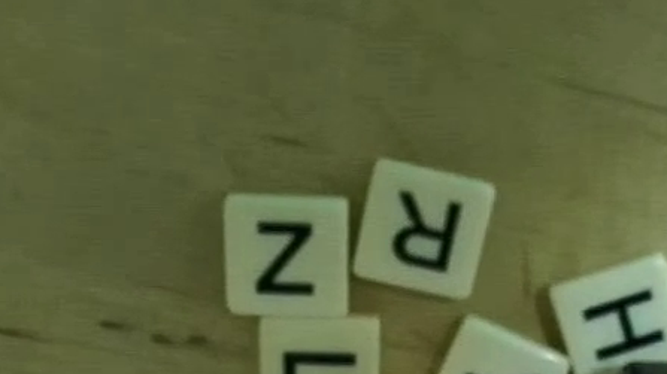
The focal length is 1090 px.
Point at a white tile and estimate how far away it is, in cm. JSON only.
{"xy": [430, 207], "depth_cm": 16.5}
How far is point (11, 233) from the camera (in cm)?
17.0
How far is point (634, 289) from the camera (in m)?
0.17
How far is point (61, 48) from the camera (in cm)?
16.2
